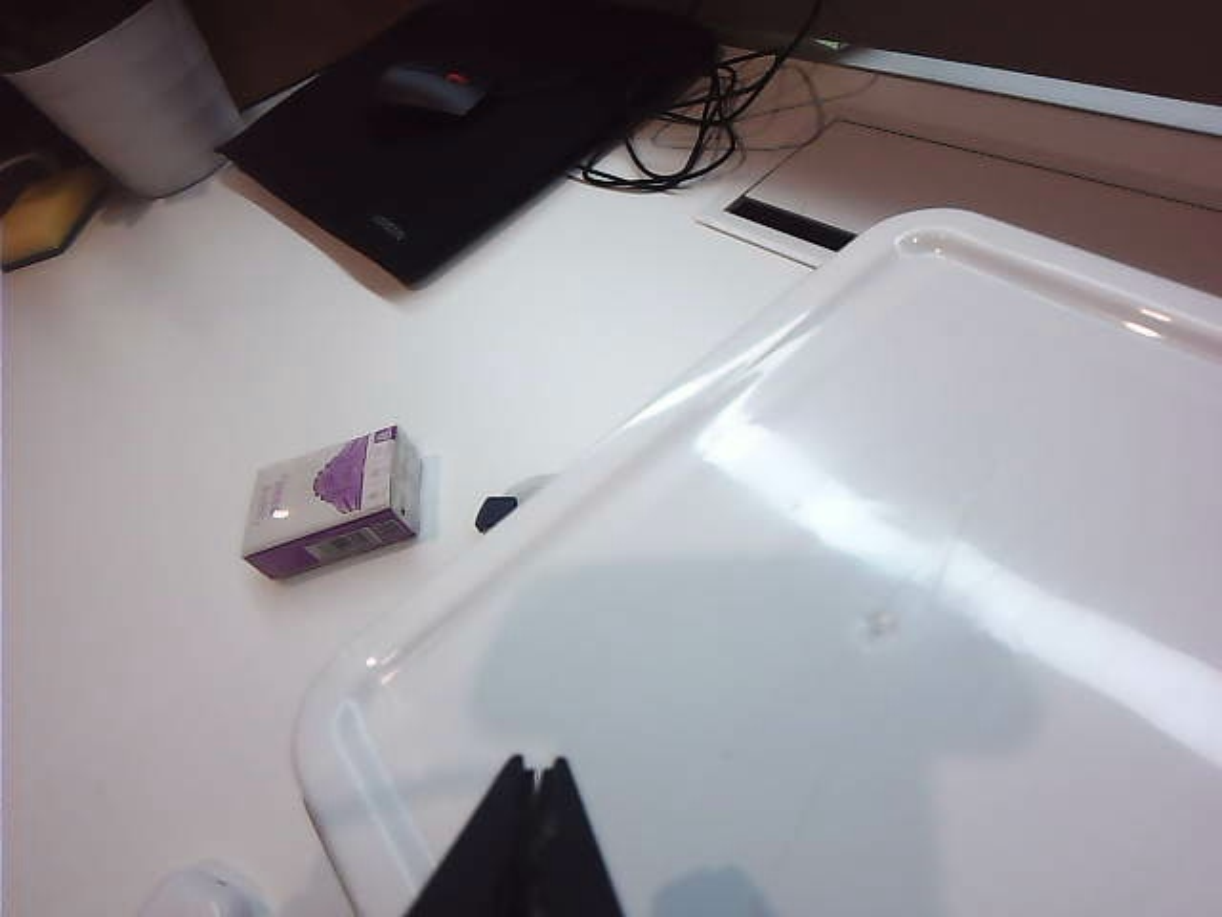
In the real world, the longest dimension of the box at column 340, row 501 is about 3.2 inches.
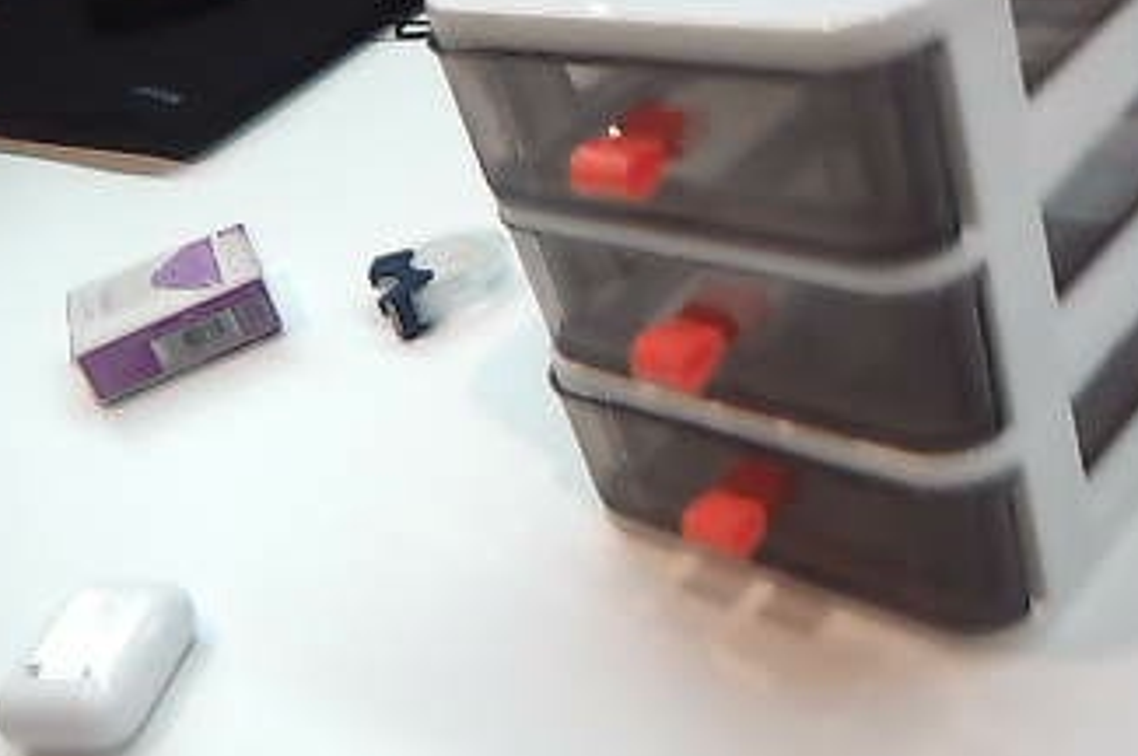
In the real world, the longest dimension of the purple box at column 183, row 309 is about 2.9 inches.
